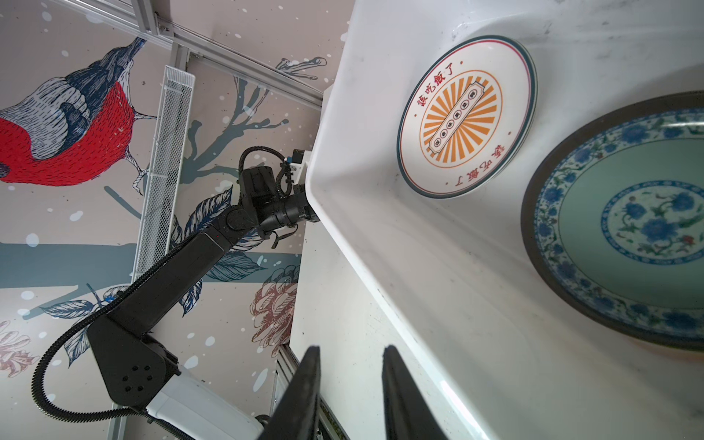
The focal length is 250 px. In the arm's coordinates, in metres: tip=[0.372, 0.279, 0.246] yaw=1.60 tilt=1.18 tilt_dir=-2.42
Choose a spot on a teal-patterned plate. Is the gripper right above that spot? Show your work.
Teal-patterned plate: pixel (629, 228)
Spot straight below the gripper: (569, 327)
Error right in the image: about 0.055 m
Error up in the image: about 0.066 m
Image right, in the arm's axes = (cos(yaw), sin(yaw)) = (cos(1.60), sin(1.60)) = (-0.029, 1.000)
Image up, in the arm's axes = (-sin(yaw), cos(yaw)) = (-1.000, -0.029)
Move = error right * image right + error up * image up = 0.055 * (-0.029, 1.000) + 0.066 * (-1.000, -0.029) = (-0.068, 0.053) m
Target = tip + move = (0.372, 0.279) + (-0.068, 0.053) = (0.304, 0.332) m
Length of the move = sqrt((-0.068)^2 + 0.053^2) = 0.086 m
Lined up (within 0.02 m)? 0.086 >= 0.02, so no
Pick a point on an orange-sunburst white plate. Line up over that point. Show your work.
Orange-sunburst white plate: pixel (464, 118)
Spot straight below the gripper: (569, 327)
Error right in the image: about -0.044 m
Error up in the image: about 0.218 m
Image right, in the arm's axes = (cos(yaw), sin(yaw)) = (cos(1.60), sin(1.60)) = (-0.029, 1.000)
Image up, in the arm's axes = (-sin(yaw), cos(yaw)) = (-1.000, -0.029)
Move = error right * image right + error up * image up = -0.044 * (-0.029, 1.000) + 0.218 * (-1.000, -0.029) = (-0.217, -0.050) m
Target = tip + move = (0.372, 0.279) + (-0.217, -0.050) = (0.155, 0.229) m
Length of the move = sqrt((-0.217)^2 + (-0.050)^2) = 0.223 m
Lined up already (within 0.02 m)? 0.223 >= 0.02, so no
